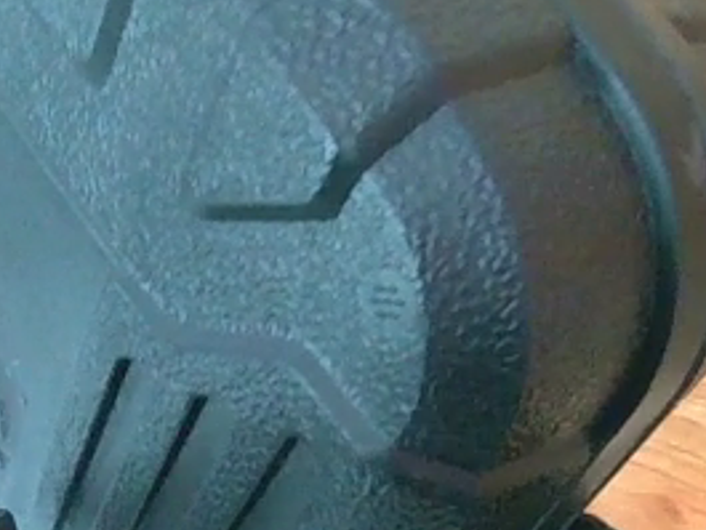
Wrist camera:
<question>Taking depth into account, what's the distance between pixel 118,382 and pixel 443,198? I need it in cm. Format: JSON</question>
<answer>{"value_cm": 5.7}</answer>
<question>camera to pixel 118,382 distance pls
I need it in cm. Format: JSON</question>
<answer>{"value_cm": 12.8}</answer>
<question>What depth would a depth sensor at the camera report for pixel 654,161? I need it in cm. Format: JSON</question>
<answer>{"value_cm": 9.5}</answer>
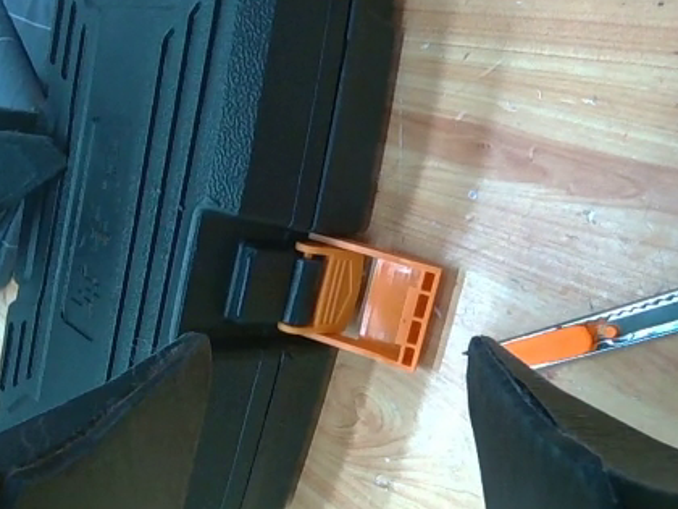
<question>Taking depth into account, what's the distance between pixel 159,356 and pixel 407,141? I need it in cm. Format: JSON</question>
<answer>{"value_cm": 12.5}</answer>
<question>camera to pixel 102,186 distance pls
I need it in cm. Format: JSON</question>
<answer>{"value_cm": 22.9}</answer>
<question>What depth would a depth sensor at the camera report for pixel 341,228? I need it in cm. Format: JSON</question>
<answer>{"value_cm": 21.5}</answer>
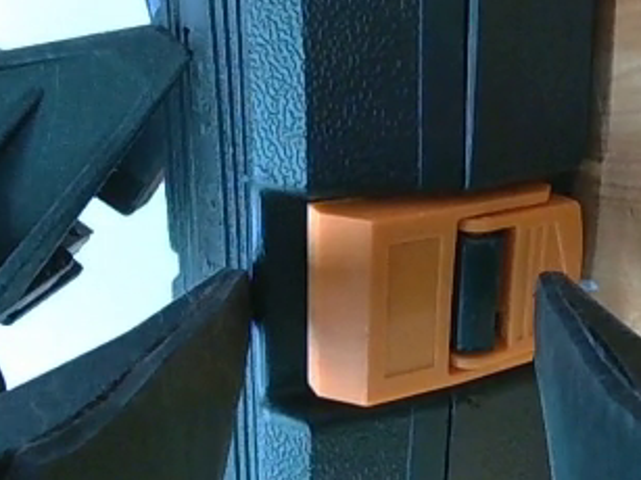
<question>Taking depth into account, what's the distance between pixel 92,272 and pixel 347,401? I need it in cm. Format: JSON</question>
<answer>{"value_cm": 57.0}</answer>
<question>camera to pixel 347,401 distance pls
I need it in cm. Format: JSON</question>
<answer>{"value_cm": 15.4}</answer>
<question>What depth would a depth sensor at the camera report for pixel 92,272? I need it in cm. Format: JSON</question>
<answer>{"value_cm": 69.2}</answer>
